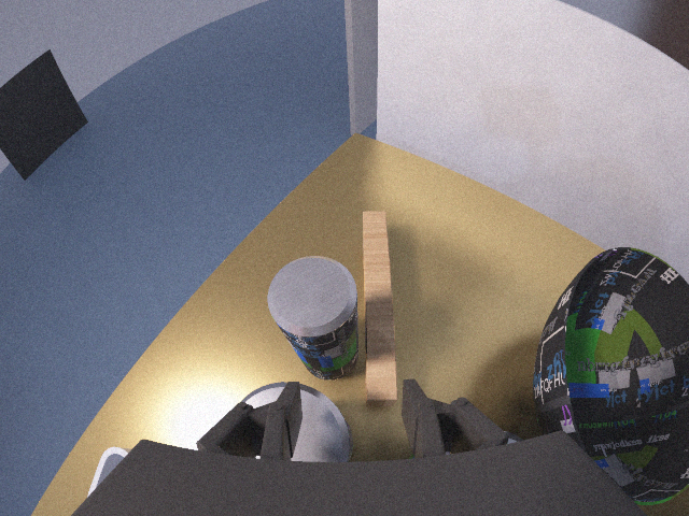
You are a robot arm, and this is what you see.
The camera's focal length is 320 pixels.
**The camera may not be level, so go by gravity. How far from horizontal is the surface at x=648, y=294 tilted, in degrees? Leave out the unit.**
77

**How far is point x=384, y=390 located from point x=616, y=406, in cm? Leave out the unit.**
26.3

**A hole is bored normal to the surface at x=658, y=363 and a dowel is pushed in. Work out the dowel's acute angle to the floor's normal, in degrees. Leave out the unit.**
56

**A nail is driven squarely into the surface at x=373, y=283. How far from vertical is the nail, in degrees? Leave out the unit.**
0

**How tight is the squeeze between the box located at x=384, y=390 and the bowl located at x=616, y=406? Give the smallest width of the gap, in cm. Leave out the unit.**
10.8

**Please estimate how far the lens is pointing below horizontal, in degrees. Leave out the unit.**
57

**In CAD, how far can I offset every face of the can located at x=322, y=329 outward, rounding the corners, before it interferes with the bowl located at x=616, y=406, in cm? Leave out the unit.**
13.8

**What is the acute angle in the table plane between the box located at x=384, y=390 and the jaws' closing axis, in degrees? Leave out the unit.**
89

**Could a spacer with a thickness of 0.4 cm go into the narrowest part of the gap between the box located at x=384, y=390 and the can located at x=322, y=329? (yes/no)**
Yes

